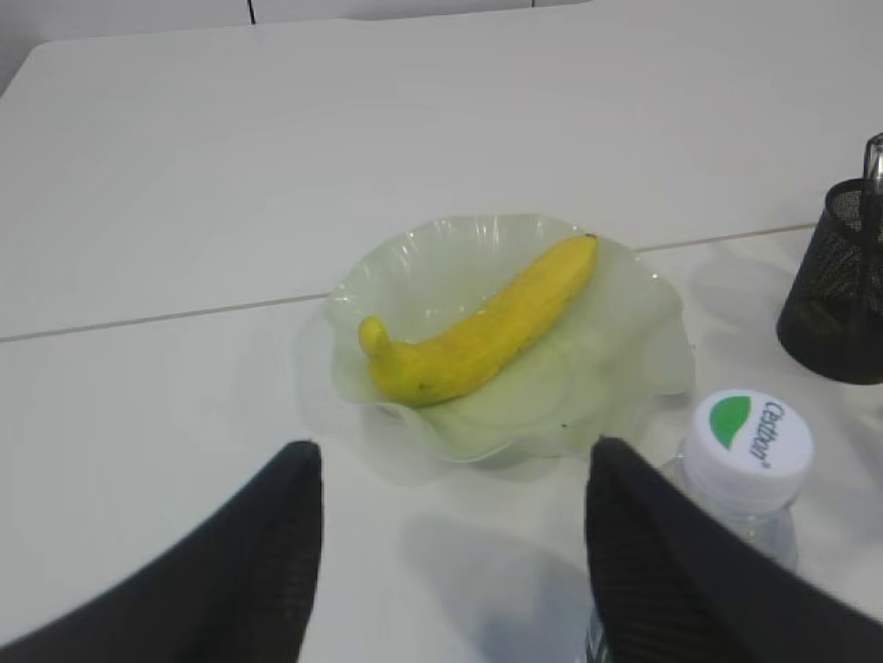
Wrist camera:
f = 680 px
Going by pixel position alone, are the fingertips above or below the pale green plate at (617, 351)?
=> below
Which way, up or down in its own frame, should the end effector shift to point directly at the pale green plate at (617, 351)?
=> down
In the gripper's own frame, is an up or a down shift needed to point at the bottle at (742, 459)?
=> down
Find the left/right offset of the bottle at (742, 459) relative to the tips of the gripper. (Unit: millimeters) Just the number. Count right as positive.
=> +75
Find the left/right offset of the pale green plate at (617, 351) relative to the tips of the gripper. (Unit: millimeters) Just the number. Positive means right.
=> +108
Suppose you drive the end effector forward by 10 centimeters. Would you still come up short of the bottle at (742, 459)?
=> no
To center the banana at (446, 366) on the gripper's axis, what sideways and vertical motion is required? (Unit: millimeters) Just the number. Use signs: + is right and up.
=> -2, -99
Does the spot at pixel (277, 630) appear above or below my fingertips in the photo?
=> below
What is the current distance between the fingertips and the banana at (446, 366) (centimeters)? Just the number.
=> 27.8
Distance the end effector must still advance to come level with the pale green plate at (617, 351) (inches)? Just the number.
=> 11.8
